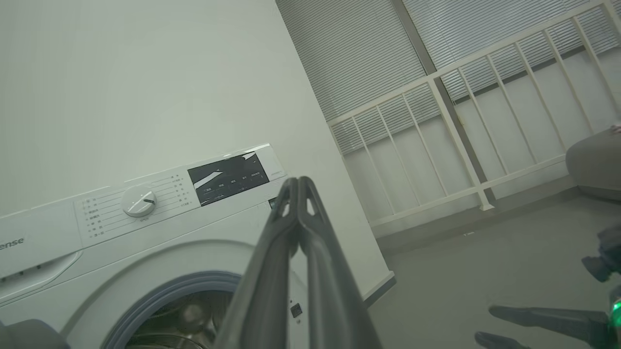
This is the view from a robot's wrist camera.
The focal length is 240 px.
What's the depth to the dial at (139, 202)? A rough figure will do. Reply in plain English.
The depth is 0.4 m.
Does the spot at pixel (524, 287) or the spot at pixel (285, 60) sit farther from the camera? Reply in plain English.
My answer is the spot at pixel (285, 60).
Can you tell if the spot at pixel (513, 217) is more than 1.1 m away from the camera?
Yes.
Of the spot at pixel (513, 153) and the spot at pixel (498, 252), which sits deeper in the scene? Reply in plain English.
The spot at pixel (513, 153) is further.
I'm checking: the spot at pixel (372, 270) further than 0.8 m from the camera?
Yes.
For this image, is the spot at pixel (155, 248) less than 0.8 m away from the camera?
Yes.
